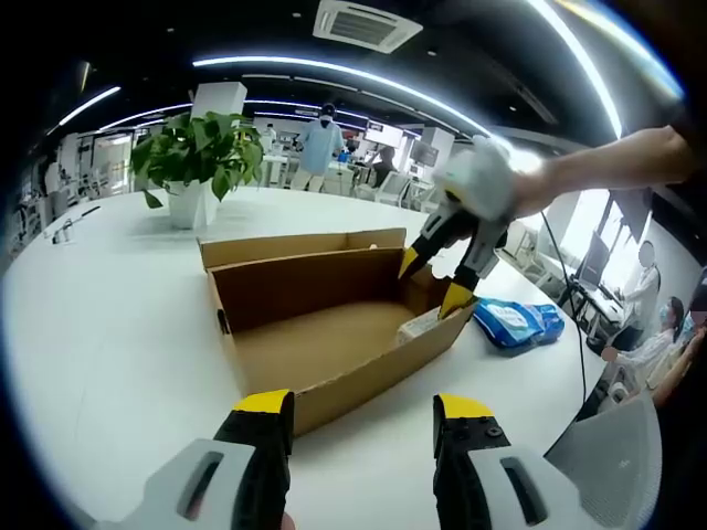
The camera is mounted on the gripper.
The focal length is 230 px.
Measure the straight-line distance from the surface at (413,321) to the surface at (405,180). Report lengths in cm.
around 284.9 centimetres
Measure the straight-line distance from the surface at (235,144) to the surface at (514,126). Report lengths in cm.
around 494.2 centimetres
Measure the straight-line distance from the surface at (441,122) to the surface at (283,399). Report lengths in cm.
around 589.8 centimetres
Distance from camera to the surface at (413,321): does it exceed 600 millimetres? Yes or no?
no
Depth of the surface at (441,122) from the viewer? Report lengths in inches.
around 163.7 inches
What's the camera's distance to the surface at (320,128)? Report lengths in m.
around 2.174 metres
